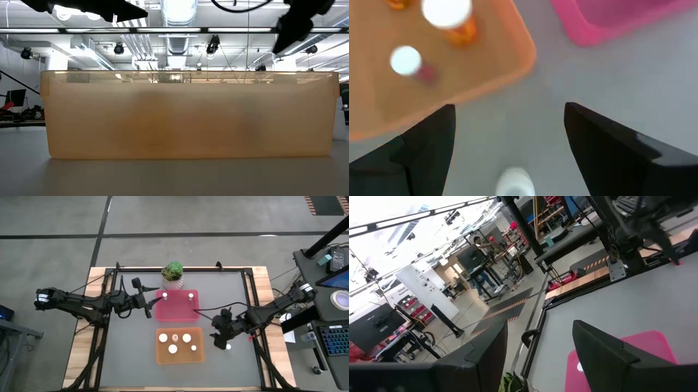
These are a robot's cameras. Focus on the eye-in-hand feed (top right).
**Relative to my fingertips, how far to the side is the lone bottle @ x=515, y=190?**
0.8cm right

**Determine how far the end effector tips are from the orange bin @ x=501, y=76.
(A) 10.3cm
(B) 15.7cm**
(B)

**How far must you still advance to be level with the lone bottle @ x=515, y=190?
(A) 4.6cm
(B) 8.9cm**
(A)

